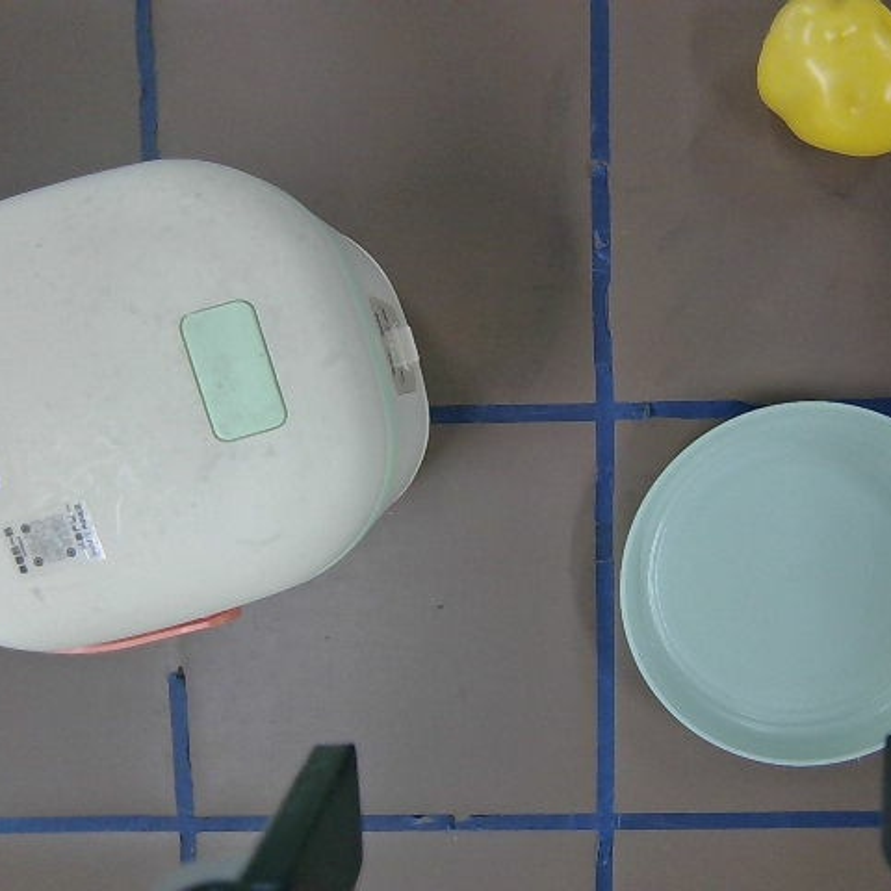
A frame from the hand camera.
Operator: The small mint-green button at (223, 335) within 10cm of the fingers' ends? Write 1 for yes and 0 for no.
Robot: 0
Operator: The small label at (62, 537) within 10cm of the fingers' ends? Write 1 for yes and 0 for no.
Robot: 0
